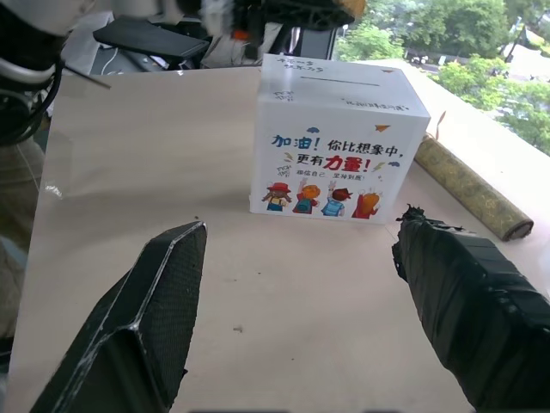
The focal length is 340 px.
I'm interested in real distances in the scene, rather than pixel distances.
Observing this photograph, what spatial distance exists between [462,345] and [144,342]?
0.210 feet

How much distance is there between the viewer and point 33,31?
263 millimetres

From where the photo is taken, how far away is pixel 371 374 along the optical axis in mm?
279

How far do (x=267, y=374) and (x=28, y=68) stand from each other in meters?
0.32

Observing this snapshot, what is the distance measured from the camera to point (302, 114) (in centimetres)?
33.4

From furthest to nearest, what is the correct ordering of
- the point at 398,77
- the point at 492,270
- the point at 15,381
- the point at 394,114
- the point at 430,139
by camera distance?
the point at 430,139
the point at 398,77
the point at 394,114
the point at 15,381
the point at 492,270

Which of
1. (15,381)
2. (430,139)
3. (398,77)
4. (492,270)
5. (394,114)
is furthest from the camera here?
(430,139)

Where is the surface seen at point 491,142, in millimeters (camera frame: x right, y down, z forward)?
(365, -97, 547)

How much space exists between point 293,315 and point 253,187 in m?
0.15

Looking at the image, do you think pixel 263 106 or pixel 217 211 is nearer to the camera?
pixel 263 106

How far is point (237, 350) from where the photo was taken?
0.28 m

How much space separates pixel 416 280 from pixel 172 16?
27.9 cm

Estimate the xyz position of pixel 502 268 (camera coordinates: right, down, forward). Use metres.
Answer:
(0.047, 0.013, 0.067)

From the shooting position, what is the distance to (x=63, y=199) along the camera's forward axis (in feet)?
1.28

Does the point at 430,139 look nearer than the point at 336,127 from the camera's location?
No

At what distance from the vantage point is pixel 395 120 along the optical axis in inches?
13.03

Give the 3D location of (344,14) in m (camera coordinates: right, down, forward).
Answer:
(0.058, -0.146, 0.262)

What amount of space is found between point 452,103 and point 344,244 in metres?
0.44

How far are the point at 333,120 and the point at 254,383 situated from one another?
0.810ft

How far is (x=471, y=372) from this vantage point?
0.07 meters

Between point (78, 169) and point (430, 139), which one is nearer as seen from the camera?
point (78, 169)

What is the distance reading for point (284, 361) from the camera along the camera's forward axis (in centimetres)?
27.9

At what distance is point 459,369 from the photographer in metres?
0.07
